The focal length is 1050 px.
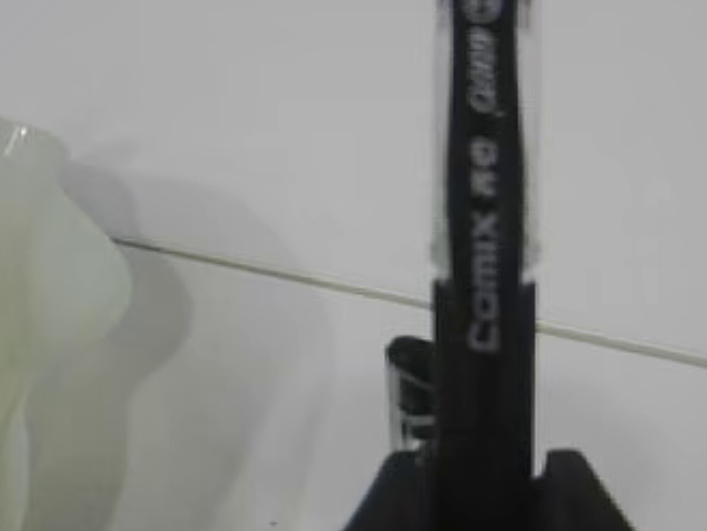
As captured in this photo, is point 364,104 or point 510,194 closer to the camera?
point 510,194

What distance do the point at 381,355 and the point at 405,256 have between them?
4.0 cm

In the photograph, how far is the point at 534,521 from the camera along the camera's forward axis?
10.2 centimetres

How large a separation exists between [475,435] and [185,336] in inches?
9.61

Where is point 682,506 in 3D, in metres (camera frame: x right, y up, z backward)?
(0.082, -0.061, -0.257)

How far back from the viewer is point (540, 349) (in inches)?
11.83

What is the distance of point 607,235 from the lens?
0.325 m

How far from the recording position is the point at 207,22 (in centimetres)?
45.1

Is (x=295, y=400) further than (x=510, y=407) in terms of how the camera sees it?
Yes

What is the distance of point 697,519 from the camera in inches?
10.01

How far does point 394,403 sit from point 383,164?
0.103 m

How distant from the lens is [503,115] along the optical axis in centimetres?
8.8

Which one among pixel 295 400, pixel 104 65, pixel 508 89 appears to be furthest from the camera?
pixel 104 65

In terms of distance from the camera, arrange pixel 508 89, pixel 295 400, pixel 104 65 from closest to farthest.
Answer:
pixel 508 89 < pixel 295 400 < pixel 104 65

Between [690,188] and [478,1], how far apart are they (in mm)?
264

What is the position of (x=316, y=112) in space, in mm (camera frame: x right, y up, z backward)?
(-13, 57, -397)

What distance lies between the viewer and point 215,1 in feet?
1.515

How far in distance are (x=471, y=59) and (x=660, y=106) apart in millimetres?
293

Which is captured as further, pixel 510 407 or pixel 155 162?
pixel 155 162

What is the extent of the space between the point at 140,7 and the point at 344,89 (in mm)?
117

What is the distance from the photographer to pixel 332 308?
1.078 feet

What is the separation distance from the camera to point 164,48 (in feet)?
1.459

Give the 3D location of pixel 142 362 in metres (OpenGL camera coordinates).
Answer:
(-0.063, -0.029, -0.330)
